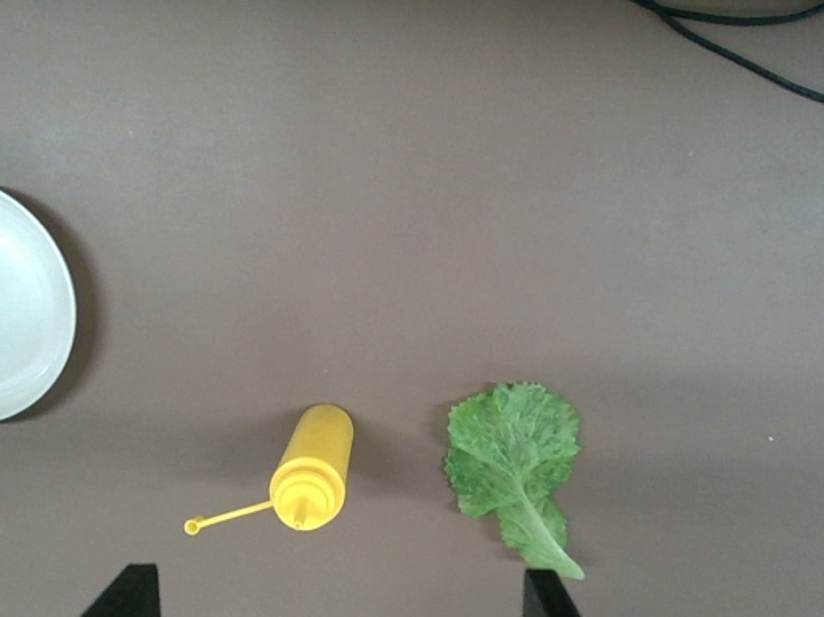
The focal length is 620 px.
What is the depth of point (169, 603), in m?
0.555
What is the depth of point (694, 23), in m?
0.464
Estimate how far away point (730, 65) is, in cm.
46.9
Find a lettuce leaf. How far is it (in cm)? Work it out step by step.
Location: (518, 455)
Opposite edges: (511, 384), (514, 550)
Apparent size = sqrt((514 - 511)^2 + (550 - 384)^2) = 166 px
Real size ≈ 13.8 cm
Distance from the camera = focal length * real size / apparent size = 620 * 13.8 / 166 = 51.5 cm
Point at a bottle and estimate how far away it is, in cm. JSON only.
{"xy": [314, 468], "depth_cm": 38.1}
